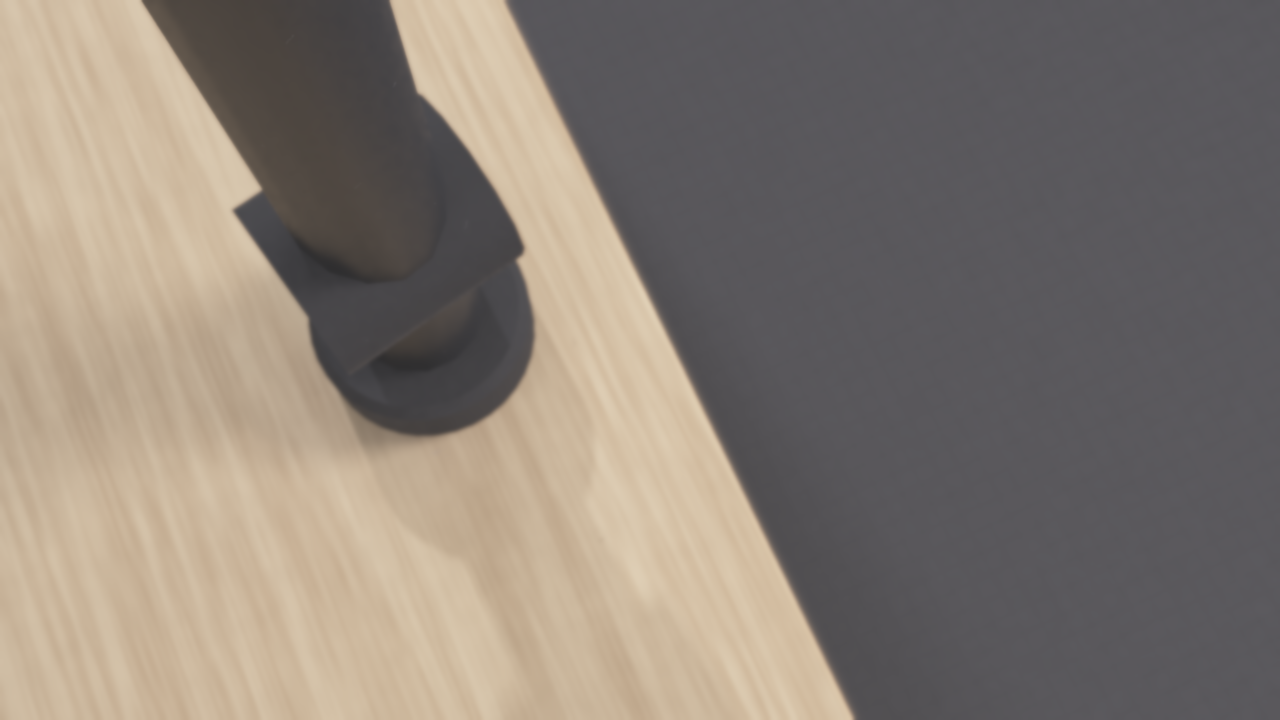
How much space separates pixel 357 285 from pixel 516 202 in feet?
0.56

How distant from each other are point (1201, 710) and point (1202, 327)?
1.219 feet

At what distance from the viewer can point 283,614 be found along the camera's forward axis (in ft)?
1.90

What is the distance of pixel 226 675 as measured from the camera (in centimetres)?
57.1

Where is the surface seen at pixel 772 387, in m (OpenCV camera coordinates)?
(0.130, 0.027, 1.469)

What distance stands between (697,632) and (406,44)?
0.28 metres

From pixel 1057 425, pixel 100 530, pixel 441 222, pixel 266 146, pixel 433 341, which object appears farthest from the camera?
pixel 1057 425

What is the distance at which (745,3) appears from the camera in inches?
62.41

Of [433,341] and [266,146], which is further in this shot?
[433,341]

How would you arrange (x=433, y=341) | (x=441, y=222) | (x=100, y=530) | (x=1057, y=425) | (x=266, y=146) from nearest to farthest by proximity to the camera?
1. (x=266, y=146)
2. (x=441, y=222)
3. (x=433, y=341)
4. (x=100, y=530)
5. (x=1057, y=425)

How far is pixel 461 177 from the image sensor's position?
469mm

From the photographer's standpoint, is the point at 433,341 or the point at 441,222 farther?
the point at 433,341

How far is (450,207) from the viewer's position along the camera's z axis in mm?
469

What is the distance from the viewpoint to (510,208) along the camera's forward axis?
0.62m

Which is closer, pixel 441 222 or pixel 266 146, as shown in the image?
pixel 266 146

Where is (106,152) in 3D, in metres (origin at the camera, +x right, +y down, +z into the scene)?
(-0.225, -0.087, 0.631)

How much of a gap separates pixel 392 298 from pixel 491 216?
41 mm

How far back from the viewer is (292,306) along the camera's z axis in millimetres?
612

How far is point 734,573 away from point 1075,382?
972mm

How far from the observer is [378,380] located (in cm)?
56.7

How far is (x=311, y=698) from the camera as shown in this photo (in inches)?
22.39

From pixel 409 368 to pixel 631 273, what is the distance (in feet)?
0.34

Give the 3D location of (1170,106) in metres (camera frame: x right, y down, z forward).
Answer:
(0.549, -0.262, 1.549)
